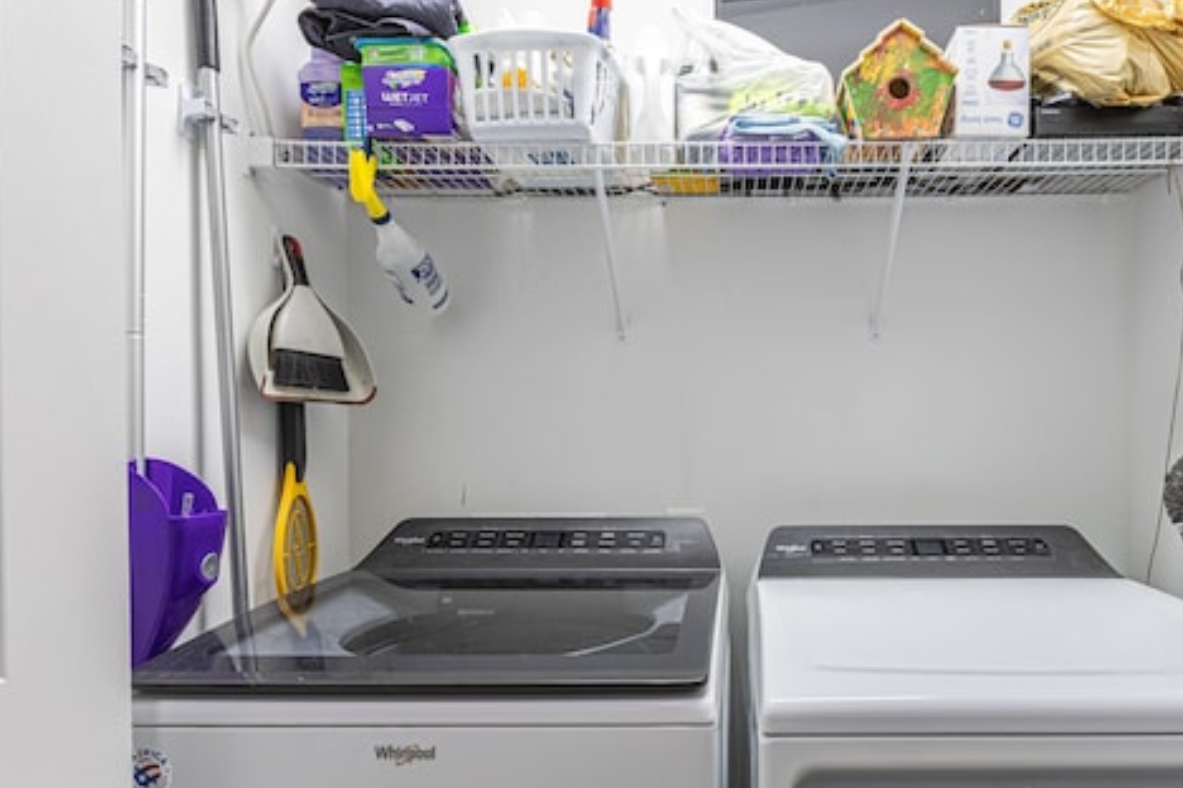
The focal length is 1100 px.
Prompt: the depth at the white plastic basket? Report lengths in meters. Round it.
Response: approximately 1.7 m

Prompt: How far does the folded towel at 370,11 lie from the point of view of this shot? Report lengths in meters. Round it.
Response: approximately 1.7 m

Prompt: Please tell me the depth of the spot at pixel 885,299 as seen from the camera. Report lengths in meters. Round it.
Response: approximately 2.1 m

Prompt: What depth would a depth sensor at the camera report for the spot at pixel 762,238? Report lengths in meters. Round it.
Response: approximately 2.1 m

Prompt: Length of the straight line joining the white plastic basket at 537,87 and the folded towel at 370,11? Report lengths in meters. Round it.
Response: approximately 0.3 m

